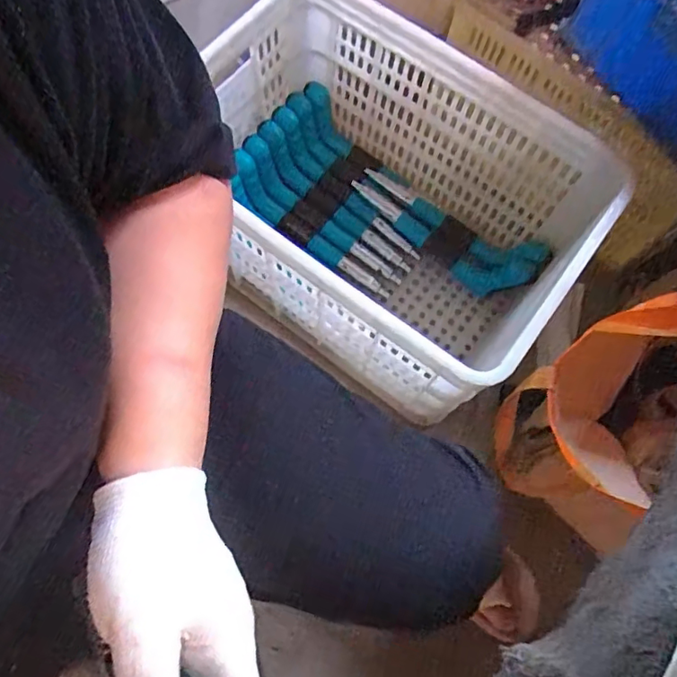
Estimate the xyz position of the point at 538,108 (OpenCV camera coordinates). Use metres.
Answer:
(0.240, -0.278, 0.652)

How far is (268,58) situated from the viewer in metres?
0.789

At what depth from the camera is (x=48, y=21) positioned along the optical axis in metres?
0.176

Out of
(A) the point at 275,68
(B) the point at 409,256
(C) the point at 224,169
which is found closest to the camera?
(C) the point at 224,169

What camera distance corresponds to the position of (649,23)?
632 millimetres

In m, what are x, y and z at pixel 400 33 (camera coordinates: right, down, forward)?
(0.082, -0.402, 0.710)

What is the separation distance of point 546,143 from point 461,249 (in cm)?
24.3

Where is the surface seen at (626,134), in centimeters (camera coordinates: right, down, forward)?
(42.8, -30.4, 80.8)

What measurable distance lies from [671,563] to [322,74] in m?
0.843

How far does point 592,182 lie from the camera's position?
0.716 metres

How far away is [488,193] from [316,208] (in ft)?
0.941

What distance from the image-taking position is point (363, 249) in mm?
915

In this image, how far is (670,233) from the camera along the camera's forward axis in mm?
881

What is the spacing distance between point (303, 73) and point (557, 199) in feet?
1.482

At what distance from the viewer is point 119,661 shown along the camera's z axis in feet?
0.690

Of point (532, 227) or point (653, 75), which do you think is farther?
point (532, 227)

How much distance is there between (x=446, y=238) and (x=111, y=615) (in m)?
0.800

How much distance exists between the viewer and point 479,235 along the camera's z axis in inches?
36.41

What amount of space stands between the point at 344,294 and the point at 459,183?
402mm

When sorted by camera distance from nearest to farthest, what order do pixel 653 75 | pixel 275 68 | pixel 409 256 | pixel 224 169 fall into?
pixel 224 169 → pixel 653 75 → pixel 275 68 → pixel 409 256

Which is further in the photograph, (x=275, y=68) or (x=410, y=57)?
(x=275, y=68)

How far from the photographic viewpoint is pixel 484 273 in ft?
2.954

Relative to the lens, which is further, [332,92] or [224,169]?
[332,92]
